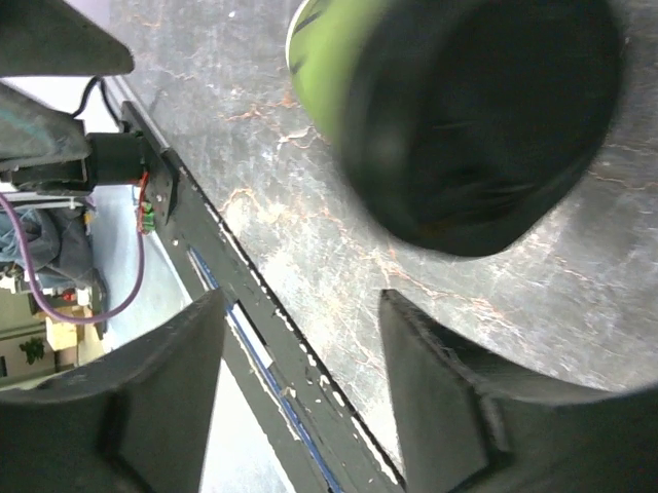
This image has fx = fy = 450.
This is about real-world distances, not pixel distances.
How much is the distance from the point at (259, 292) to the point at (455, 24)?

29.0 cm.

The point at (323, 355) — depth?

30.9 cm.

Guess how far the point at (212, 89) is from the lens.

39.1 cm.

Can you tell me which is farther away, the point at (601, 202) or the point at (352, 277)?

The point at (352, 277).

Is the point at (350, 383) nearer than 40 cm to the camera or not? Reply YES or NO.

YES.

